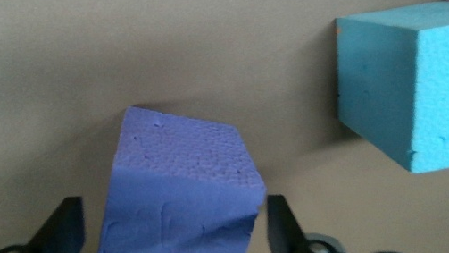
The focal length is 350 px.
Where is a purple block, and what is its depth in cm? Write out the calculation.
Location: (187, 189)
Endpoints: (108, 197), (252, 224)
Apparent size = √((252 − 108)² + (224 − 197)²) = 147 px
Real size ≈ 5.7 cm
Distance from the camera = focal length × real size ÷ apparent size = 350 × 5.7 ÷ 147 = 13.6 cm
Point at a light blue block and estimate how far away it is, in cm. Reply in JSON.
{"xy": [409, 62], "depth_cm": 13.2}
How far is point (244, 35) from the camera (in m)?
0.176
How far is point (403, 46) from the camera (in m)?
0.134
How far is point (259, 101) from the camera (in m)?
0.186
